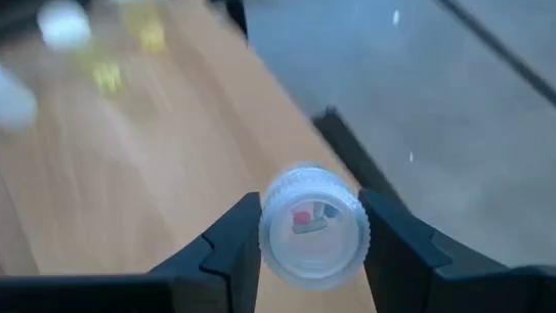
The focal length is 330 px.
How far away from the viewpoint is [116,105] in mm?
247

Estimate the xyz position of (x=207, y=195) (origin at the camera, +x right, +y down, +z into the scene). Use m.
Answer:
(-0.048, 0.027, 0.224)

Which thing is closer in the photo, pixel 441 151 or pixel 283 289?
pixel 283 289

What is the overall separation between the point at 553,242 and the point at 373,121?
2.609 ft

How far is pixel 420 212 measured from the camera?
1245mm

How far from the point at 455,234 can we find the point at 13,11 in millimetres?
1367

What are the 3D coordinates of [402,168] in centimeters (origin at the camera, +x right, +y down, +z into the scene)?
(49.4, 4.6, 130.9)

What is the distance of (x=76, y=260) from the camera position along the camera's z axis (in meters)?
0.21

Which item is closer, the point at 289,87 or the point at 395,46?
the point at 289,87

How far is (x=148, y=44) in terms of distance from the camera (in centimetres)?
26.7

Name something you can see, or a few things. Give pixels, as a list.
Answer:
- clear capped bottle (312, 226)

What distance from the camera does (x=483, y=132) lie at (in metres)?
1.38

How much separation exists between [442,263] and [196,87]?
0.23m

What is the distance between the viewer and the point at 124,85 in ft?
0.83

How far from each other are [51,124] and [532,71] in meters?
1.89

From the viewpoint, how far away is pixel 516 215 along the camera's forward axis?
1.25m

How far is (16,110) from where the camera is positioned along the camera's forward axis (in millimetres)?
228

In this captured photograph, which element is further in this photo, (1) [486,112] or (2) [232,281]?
(1) [486,112]
